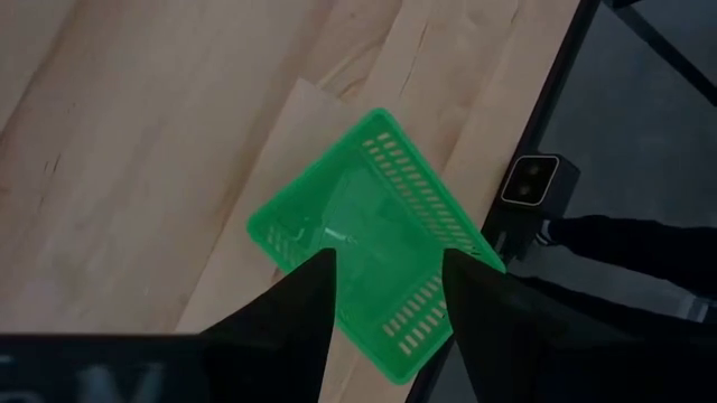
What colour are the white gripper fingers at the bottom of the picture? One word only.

Black

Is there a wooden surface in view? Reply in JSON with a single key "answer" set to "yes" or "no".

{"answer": "yes"}

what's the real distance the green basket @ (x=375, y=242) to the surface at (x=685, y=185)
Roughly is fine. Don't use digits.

one hundred seventy-six centimetres

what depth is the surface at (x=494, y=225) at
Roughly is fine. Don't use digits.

thirty-two centimetres

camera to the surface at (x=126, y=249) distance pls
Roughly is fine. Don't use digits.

twenty-four centimetres

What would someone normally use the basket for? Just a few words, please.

holding small items

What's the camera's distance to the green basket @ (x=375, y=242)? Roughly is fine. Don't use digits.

twenty-nine centimetres

